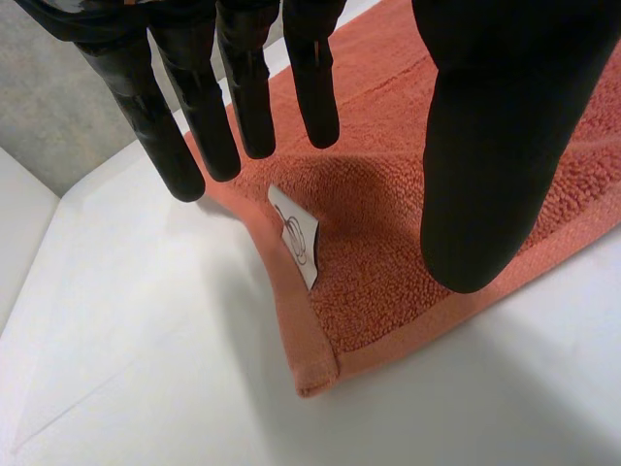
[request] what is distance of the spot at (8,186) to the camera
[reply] Around 519 mm
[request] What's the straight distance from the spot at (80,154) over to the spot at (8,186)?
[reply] Around 133 mm
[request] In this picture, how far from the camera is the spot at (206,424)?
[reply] Around 149 mm
